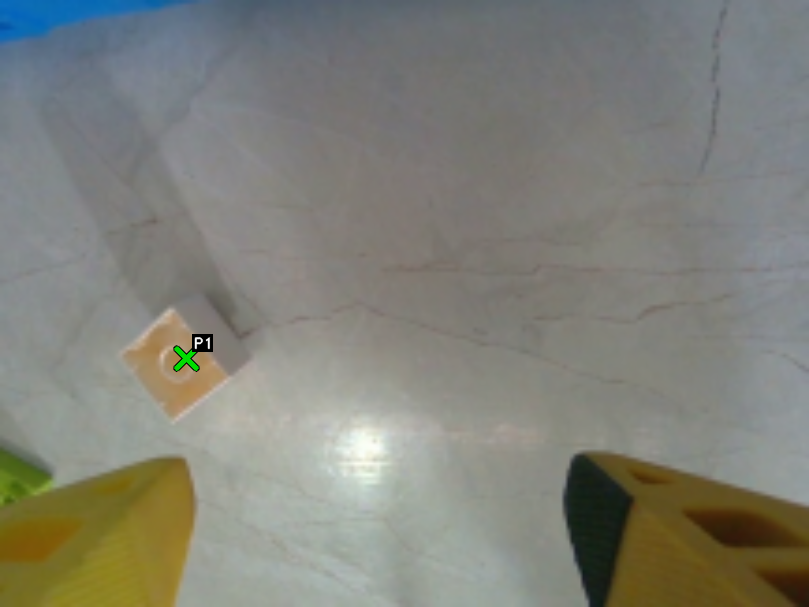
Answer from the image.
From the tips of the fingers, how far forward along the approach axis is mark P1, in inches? 3.3 in
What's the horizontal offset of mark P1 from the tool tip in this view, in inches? Left 2.6 in
